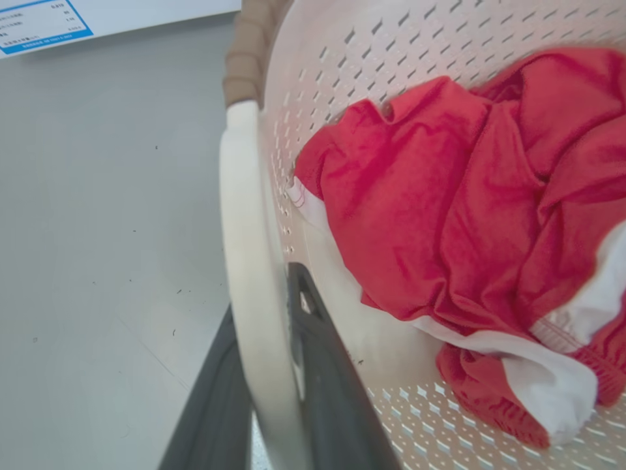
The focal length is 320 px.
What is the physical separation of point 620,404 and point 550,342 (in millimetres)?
48

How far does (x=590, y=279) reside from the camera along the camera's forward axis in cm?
15.9

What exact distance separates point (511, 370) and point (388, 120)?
149 millimetres

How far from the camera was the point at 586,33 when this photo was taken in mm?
174

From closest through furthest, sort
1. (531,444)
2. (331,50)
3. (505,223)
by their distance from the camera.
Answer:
(331,50), (531,444), (505,223)

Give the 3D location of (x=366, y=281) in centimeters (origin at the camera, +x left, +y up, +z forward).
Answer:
(-3.3, -2.9, 20.9)

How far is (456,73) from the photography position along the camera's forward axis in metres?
0.193

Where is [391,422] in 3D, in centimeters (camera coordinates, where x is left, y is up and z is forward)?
(-4.4, -10.6, 18.7)

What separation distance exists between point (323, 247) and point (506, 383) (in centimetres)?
11.9

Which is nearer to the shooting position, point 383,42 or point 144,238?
point 383,42

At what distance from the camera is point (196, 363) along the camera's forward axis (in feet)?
0.711

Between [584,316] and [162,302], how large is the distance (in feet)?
0.790

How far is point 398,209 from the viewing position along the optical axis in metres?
0.208

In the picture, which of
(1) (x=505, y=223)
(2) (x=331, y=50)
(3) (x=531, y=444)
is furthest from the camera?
(1) (x=505, y=223)

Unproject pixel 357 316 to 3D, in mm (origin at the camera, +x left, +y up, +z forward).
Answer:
(-28, -55, 219)

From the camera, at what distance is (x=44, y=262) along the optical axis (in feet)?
0.656

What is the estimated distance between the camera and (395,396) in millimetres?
203

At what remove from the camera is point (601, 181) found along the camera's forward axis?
0.164 metres

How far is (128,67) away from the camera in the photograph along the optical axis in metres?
0.200

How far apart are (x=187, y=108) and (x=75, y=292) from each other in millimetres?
148

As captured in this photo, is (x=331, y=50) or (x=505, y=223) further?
(x=505, y=223)

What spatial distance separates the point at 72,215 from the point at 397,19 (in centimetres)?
22.5

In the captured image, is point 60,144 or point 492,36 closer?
point 492,36
